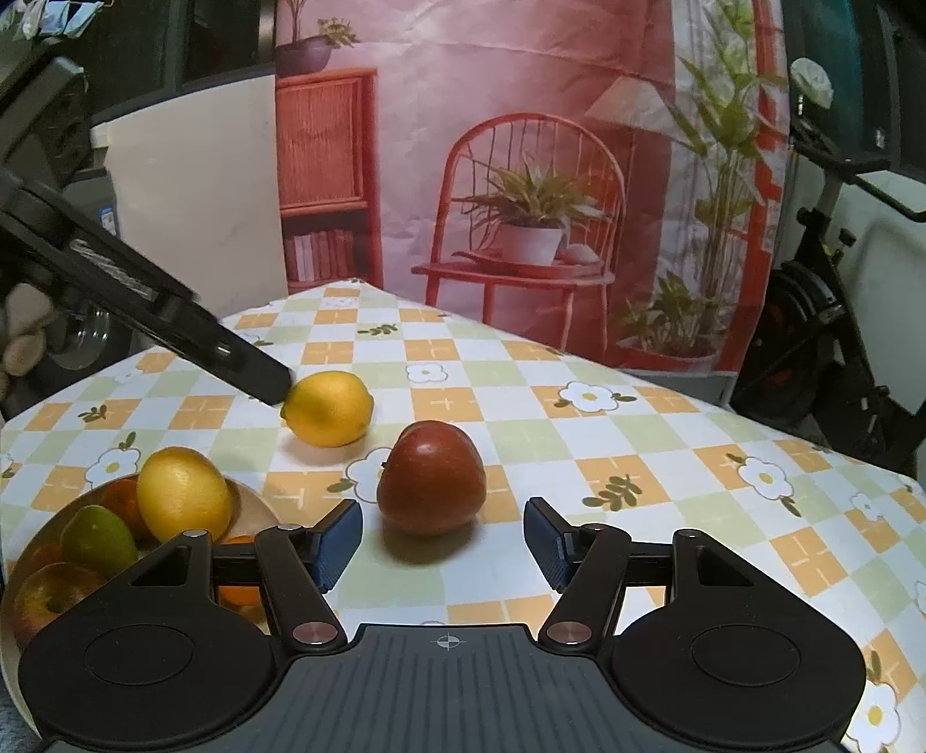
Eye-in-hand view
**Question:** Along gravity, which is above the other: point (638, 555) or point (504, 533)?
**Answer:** point (638, 555)

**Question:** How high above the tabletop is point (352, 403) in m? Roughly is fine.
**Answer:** 0.04

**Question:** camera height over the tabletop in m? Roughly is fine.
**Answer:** 0.19

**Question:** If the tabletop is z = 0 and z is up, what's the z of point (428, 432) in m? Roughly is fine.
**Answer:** 0.06

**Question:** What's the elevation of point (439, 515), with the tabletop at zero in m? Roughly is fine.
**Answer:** 0.03

